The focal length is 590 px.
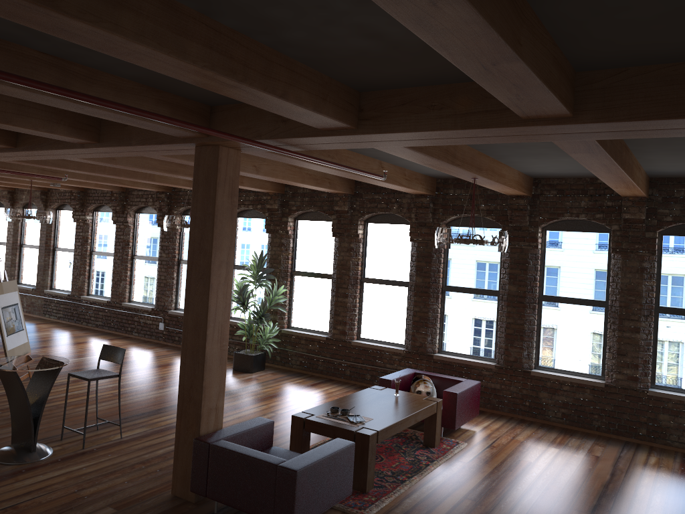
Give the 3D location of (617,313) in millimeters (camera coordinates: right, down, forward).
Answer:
(3606, 1102, 7783)

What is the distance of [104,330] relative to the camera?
13.2 metres

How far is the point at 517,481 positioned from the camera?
6015mm

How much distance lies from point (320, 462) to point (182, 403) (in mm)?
1375

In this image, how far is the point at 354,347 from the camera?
9823 mm

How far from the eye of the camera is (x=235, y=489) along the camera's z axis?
4.68m

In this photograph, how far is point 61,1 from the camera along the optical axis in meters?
2.31

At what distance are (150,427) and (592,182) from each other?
6418 mm

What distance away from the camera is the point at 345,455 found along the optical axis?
4.98m

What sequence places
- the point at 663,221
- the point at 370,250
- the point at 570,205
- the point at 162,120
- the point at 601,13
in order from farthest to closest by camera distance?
the point at 370,250, the point at 570,205, the point at 663,221, the point at 162,120, the point at 601,13

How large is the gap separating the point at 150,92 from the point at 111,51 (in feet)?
5.85

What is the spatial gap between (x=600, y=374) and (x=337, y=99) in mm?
6013

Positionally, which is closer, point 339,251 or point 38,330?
point 339,251

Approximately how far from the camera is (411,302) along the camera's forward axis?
368 inches

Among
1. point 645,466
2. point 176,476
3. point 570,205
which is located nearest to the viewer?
point 176,476

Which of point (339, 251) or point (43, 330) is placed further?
point (43, 330)

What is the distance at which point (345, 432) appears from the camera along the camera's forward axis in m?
5.60

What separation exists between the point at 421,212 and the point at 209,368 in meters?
4.85

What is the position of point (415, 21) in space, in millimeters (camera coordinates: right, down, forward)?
(264, -757, 2159)

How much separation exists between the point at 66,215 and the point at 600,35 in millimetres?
14136

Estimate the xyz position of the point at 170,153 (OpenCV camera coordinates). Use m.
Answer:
(-1.72, -0.76, 5.90)

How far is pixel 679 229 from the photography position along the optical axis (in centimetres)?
757

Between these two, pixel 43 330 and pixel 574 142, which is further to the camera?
pixel 43 330
